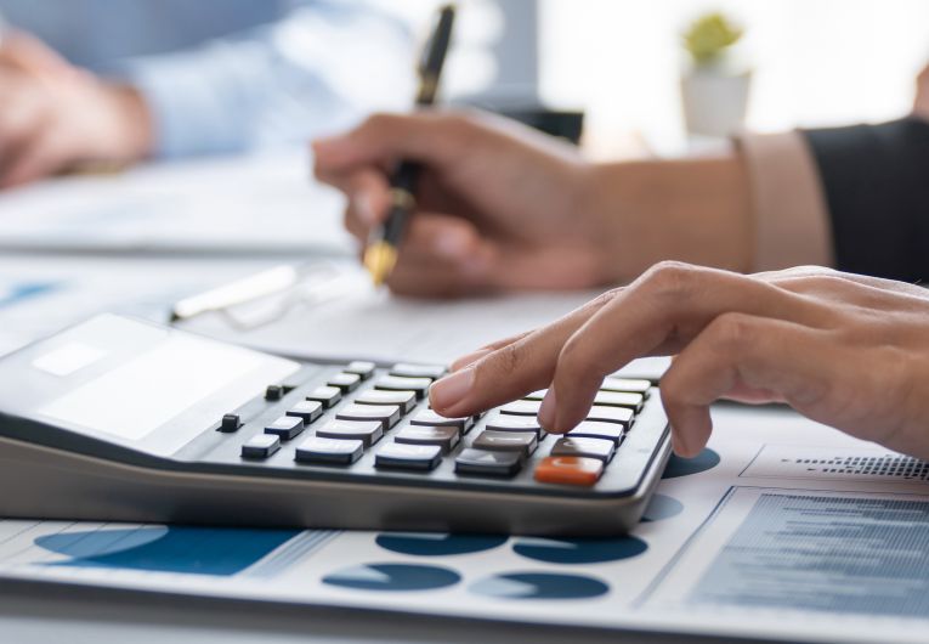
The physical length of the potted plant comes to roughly 0.11 meters.
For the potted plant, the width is 0.06 meters.
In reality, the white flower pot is 0.07 meters wide.
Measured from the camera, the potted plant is 1.66 meters away.
